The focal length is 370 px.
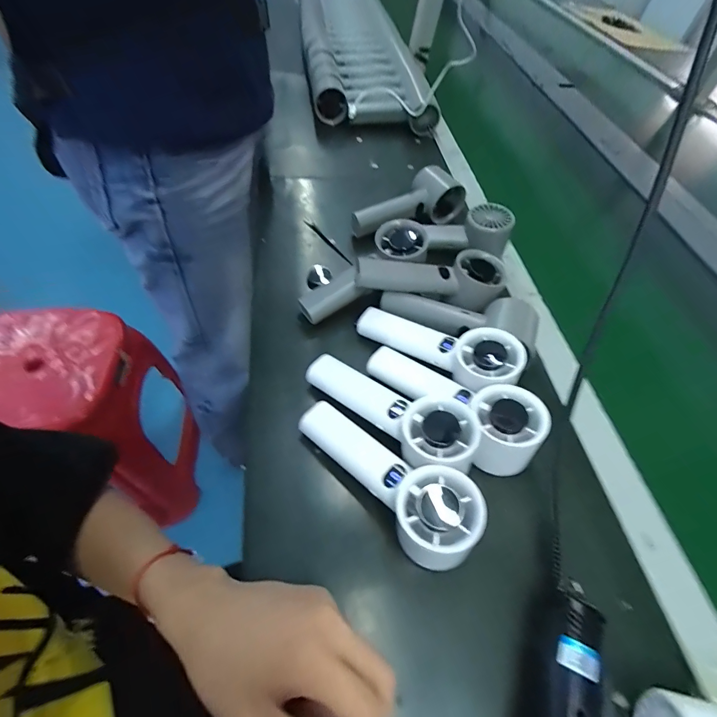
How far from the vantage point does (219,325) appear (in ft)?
2.064

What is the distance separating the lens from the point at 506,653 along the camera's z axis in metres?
0.254

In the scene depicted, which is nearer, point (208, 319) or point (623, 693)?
point (623, 693)

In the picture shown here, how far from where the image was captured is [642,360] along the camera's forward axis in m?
0.765

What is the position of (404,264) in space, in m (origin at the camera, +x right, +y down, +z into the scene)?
(0.048, -0.099, 0.392)

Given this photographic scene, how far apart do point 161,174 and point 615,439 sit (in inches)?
21.22

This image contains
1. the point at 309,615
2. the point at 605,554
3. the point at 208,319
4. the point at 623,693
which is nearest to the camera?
the point at 309,615

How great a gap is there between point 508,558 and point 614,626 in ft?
0.257

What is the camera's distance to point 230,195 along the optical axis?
1.556 feet

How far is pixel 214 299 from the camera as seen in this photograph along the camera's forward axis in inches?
23.21

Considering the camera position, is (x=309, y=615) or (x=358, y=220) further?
(x=358, y=220)

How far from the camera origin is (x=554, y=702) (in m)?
0.219

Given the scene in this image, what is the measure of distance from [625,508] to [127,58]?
66.1 centimetres

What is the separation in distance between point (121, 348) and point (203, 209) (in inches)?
16.43

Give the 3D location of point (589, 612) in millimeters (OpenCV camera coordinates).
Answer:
(149, 163, 241)

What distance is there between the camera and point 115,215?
1.433 feet

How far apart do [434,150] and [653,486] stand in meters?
0.739

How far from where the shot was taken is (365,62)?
74.3cm

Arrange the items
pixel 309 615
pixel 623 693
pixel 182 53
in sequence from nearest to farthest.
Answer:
pixel 309 615 → pixel 623 693 → pixel 182 53

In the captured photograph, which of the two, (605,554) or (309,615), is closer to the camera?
(309,615)

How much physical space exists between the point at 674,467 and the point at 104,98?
1067 millimetres

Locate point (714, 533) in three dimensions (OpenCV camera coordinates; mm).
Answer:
(587, 289, 618)

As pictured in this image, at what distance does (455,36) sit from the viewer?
0.765 metres
